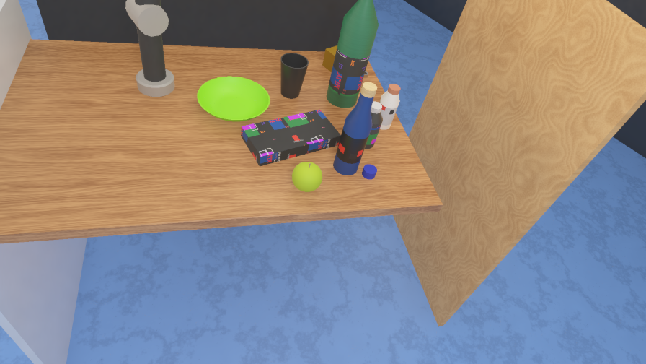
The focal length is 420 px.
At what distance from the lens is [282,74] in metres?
1.111

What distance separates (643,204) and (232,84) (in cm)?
238.0

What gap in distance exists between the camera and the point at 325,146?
1036 mm

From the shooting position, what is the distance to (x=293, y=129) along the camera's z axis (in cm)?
102.2

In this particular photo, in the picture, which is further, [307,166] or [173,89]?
[173,89]

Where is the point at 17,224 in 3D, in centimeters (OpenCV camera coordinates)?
(-55.0, 7.7, 75.9)

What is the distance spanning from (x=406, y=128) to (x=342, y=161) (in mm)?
1531

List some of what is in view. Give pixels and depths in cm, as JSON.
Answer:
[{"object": "bowl", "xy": [233, 98], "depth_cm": 110.7}, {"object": "bottle", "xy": [355, 133], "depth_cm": 90.0}, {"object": "box", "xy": [289, 136], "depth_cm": 100.2}, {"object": "cup", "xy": [292, 74], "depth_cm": 109.2}]

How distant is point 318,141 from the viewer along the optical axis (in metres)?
1.010

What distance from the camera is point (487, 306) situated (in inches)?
67.11

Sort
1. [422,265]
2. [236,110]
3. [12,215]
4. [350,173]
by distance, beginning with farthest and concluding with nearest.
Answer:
[422,265] > [236,110] > [350,173] > [12,215]

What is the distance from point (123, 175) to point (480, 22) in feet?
3.596

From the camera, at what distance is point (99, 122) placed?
3.176 ft

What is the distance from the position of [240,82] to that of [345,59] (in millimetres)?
288

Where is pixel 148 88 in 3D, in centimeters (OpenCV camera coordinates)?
(-42.9, -23.0, 103.8)

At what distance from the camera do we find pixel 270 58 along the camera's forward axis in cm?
127.5

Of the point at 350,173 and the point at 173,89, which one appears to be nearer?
the point at 350,173

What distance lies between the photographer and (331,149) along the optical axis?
1.048m
